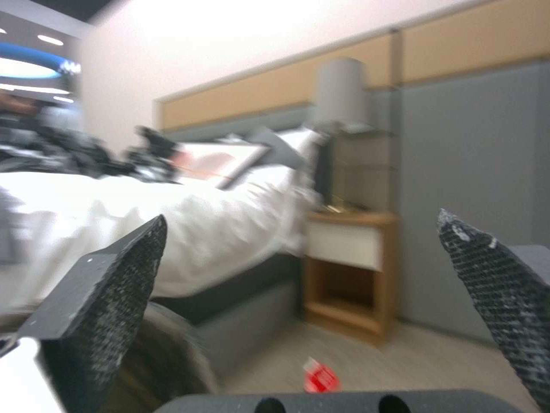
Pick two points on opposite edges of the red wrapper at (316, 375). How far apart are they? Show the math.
Actual size ≈ 11.2 cm
Edges: (304, 375), (336, 375)
Apparent size = 336 - 304 = 32 px
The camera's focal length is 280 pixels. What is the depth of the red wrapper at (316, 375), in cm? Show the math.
Distance from the camera = focal length * actual size / apparent size = 280 * 11.2 / 32 = 98.0 cm
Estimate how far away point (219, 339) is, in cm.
88.6
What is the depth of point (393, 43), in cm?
129.0
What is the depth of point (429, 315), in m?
1.336
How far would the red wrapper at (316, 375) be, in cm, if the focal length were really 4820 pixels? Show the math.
Distance from the camera = focal length * actual size / apparent size = 4820 * 11.2 / 32 = 1687.0 cm
